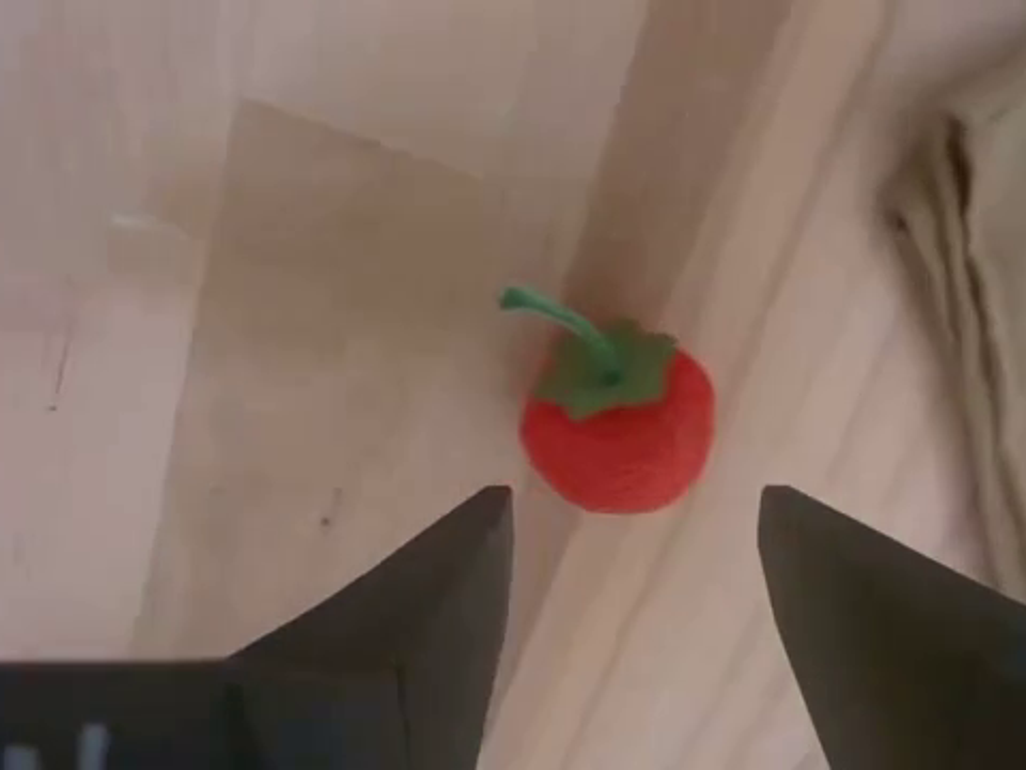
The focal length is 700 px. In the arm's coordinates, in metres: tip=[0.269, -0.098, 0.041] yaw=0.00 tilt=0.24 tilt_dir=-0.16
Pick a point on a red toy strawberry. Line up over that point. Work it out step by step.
Red toy strawberry: at (616, 428)
Spot straight below the gripper: (607, 442)
Gap right in the image ≈ 0.002 m
Gap up in the image ≈ 0.002 m
Image right, in the arm's axes = (cos(yaw), sin(yaw)) = (cos(0.00), sin(0.00)) = (1.000, 0.000)
Image up, in the arm's axes = (-sin(yaw), cos(yaw)) = (0.000, 1.000)
Move = gap right · image right + gap up · image up = 0.002 · (1.000, 0.000) + 0.002 · (0.000, 1.000) = (0.002, 0.002) m
Target = tip + move = (0.269, -0.098) + (0.002, 0.002) = (0.271, -0.096) m
Length of the move = √(0.002² + 0.002²) = 0.003 m
Lined up before moving (within 0.02 m)? 0.003 < 0.02, so yes
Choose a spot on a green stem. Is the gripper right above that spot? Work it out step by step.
Green stem: at (601, 345)
Spot straight below the gripper: (607, 442)
Gap right in the image ≈ 0.000 m
Gap up in the image ≈ 0.018 m
Image right, in the arm's axes = (cos(yaw), sin(yaw)) = (cos(0.00), sin(0.00)) = (1.000, 0.000)
Image up, in the arm's axes = (-sin(yaw), cos(yaw)) = (0.000, 1.000)
Move = gap right · image right + gap up · image up = 0.000 · (1.000, 0.000) + 0.018 · (0.000, 1.000) = (0.000, 0.018) m
Target = tip + move = (0.269, -0.098) + (0.000, 0.018) = (0.269, -0.080) m
Length of the move = √(0.000² + 0.018²) = 0.018 m
Lined up (within 0.02 m)? 0.018 < 0.02, so yes
